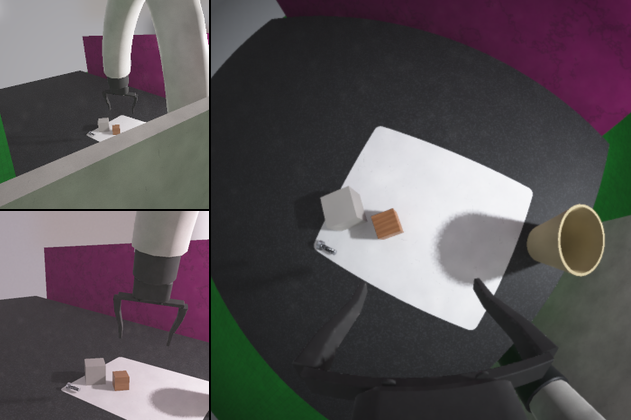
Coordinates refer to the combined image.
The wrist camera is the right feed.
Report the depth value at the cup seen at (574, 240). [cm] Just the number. 22.1
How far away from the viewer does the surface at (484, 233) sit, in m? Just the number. 0.275
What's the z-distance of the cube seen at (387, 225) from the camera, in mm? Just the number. 252
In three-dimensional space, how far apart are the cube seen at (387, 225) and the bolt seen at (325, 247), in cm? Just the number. 10.7
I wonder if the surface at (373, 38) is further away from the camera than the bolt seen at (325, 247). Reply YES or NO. YES
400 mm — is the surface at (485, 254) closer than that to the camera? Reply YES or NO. YES
